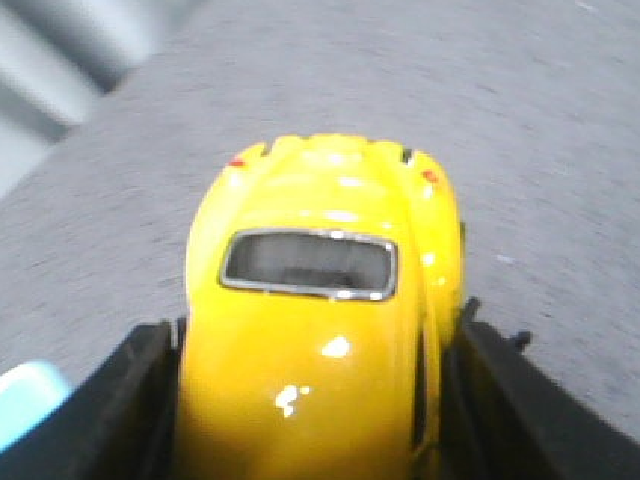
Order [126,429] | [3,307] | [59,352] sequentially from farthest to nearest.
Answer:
[3,307] > [59,352] > [126,429]

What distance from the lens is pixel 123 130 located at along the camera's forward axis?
1.448 feet

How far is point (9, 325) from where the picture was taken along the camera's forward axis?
1.334ft

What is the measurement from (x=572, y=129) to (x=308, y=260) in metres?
0.268

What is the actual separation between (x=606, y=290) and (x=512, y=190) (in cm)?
6.1

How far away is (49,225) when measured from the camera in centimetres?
42.8

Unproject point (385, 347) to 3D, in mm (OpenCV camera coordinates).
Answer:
(9, 15, 104)

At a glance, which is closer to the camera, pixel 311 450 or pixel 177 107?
pixel 311 450

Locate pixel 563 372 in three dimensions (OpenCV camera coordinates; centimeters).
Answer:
(9.7, 5.2, 30.0)

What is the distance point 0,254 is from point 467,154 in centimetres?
27.2

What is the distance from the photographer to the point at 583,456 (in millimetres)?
77

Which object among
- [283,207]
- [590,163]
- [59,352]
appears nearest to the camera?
[283,207]

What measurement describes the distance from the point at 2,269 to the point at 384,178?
1.193ft

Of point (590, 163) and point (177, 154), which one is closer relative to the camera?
point (590, 163)

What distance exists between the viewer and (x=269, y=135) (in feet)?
1.320

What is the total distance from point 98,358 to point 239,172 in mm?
282

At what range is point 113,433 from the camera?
87 mm

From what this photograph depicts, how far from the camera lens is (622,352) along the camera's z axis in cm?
29.5

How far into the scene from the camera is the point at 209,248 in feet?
0.377

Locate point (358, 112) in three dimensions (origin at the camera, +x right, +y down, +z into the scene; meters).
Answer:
(0.020, -0.068, 0.389)

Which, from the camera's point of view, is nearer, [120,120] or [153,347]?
[153,347]

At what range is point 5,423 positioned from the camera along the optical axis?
268 millimetres

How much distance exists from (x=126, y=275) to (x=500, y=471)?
32.6 centimetres
